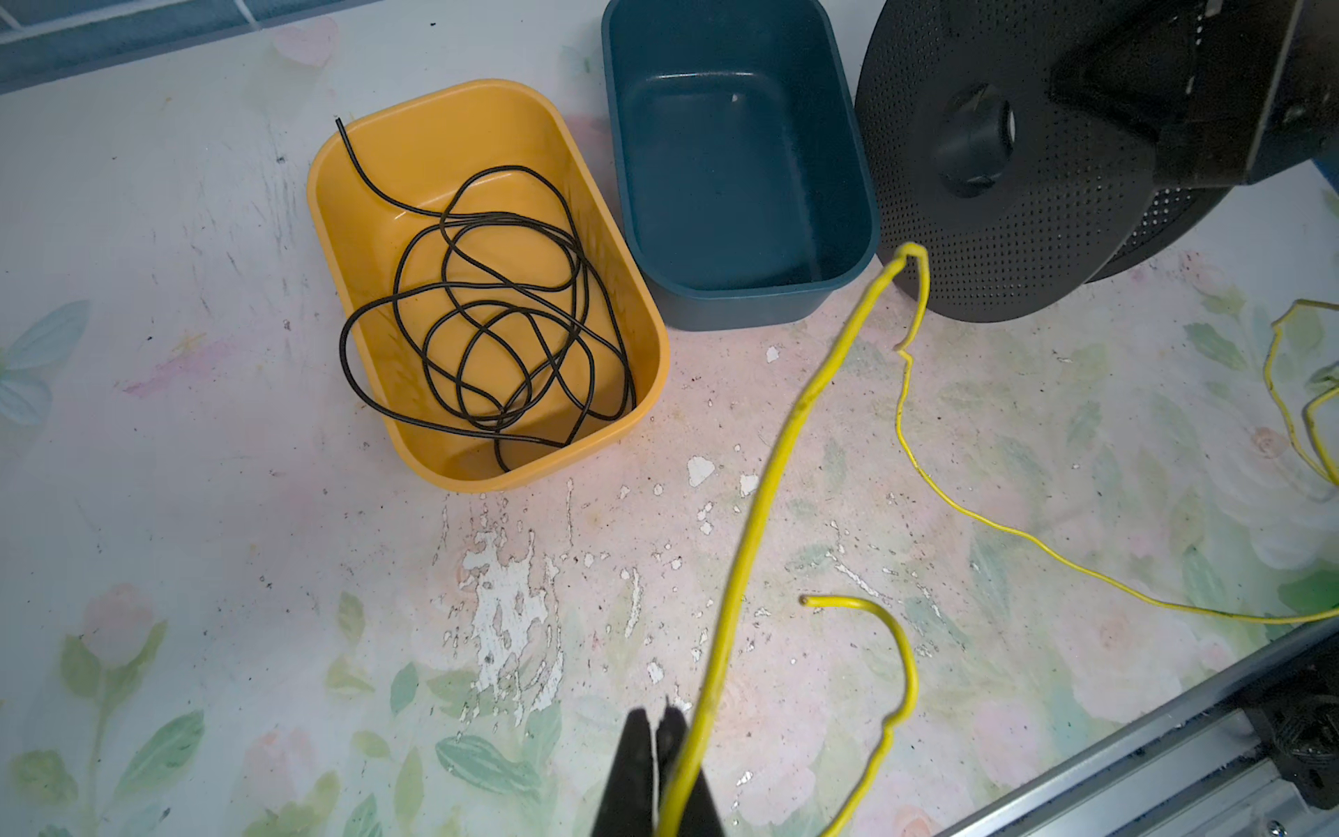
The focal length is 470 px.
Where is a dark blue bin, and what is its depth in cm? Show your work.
Location: (750, 228)
Edge pixels: (617, 170), (859, 143)
Size in the image = sqrt((859 - 617)^2 + (170 - 143)^2) = 244 px
Physical size ≈ 17.8 cm
Distance = focal length * physical size / size in the image = 470 * 17.8 / 244 = 34.3 cm
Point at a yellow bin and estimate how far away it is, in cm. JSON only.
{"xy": [439, 137], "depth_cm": 32.5}
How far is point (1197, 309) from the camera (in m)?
0.378
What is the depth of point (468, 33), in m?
0.402
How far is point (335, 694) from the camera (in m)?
0.287
